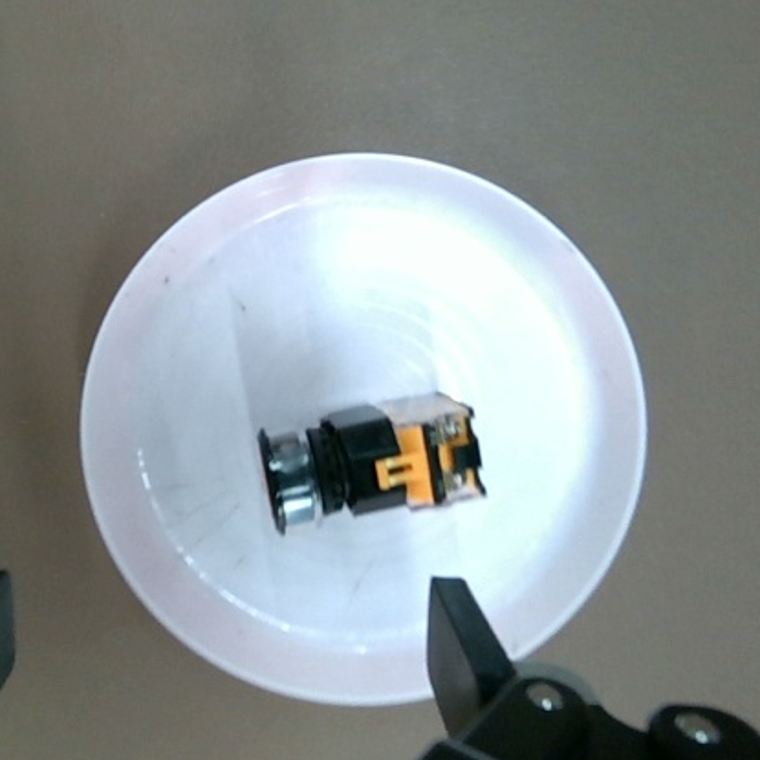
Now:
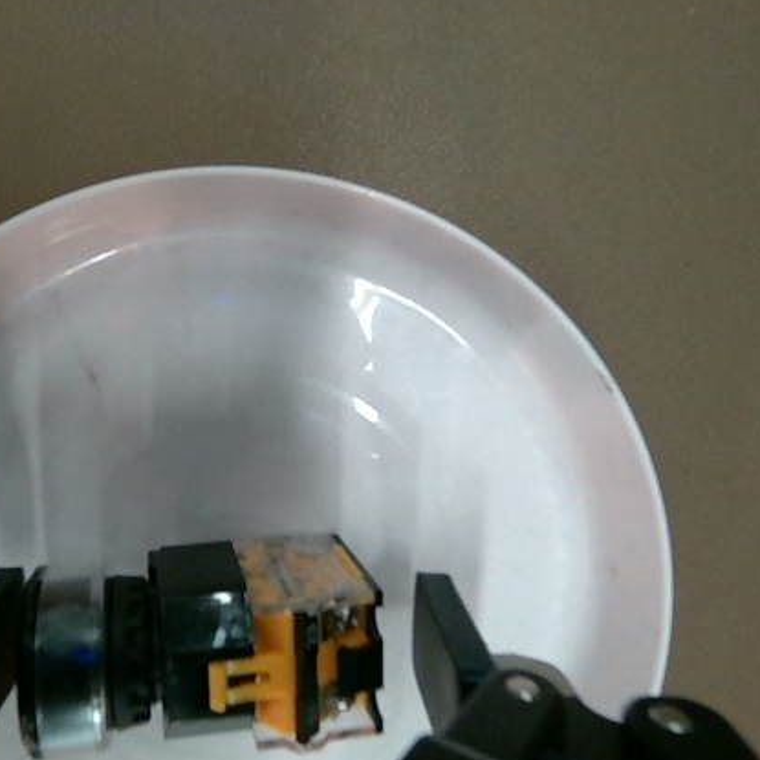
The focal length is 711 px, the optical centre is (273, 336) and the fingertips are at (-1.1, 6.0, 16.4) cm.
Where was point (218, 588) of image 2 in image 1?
[373, 423]
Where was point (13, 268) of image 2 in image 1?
[188, 247]
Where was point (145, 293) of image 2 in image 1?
[266, 252]
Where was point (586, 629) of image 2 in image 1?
[595, 415]
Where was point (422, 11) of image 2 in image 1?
[411, 35]
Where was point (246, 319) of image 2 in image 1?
[336, 257]
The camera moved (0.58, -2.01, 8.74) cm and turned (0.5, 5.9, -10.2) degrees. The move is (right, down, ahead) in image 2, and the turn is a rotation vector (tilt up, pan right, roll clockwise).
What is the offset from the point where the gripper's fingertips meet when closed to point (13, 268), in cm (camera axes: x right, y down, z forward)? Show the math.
In image 1: (188, 247)
Lens distortion: small
Corrected for the turn = (188, 247) rotated by (-0.5, -5.9, 10.2) degrees = (130, 231)
Parallax in x = 130 - 13 = 117 px
Pixels from centre = 130 - 273 = -143 px
Depth = (focal length * move right - pixels from centre * move ahead) / parallax = (711 * 0.58 - (-143) * 8.74) / 117 = (412.38 - (-1249.82)) / 117 = 1662.2 / 117 = 14.2 cm
Right of the camera = (x - centre x) * depth / focal length = (13 - 273) * 14.2 / 711 = -5.2 cm
Down from the camera = (y - centre y) * depth / focal length = (268 - 336) * 14.2 / 711 = -1.4 cm
From the fingertips = (right, down, depth) - fingertips = (-5.2, -1.4, 14.2) - (-1.1, 6.0, 16.4) = (-4.1, -7.4, -2.2) cm
Between the fingers? no
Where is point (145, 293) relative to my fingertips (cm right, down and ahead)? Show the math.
In image 1: (266, 252)
Lens distortion: small
Corrected for the turn = (266, 252) rotated by (-0.5, -5.9, 10.2) degrees = (207, 251)
Parallax in x = 207 - 145 = 62 px
Pixels from centre = 207 - 273 = -66 px
Depth = (focal length * move right - pixels from centre * move ahead) / parallax = (711 * 0.58 - (-66) * 8.74) / 62 = (412.38 - (-576.84)) / 62 = 989.22 / 62 = 16.0 cm
Right of the camera = (x - centre x) * depth / focal length = (145 - 273) * 16.0 / 711 = -2.9 cm
Down from the camera = (y - centre y) * depth / focal length = (293 - 336) * 16.0 / 711 = -1.0 cm
From the fingertips = (right, down, depth) - fingertips = (-2.9, -1.0, 16.0) - (-1.1, 6.0, 16.4) = (-1.8, -7.0, -0.4) cm
Between the fingers? no
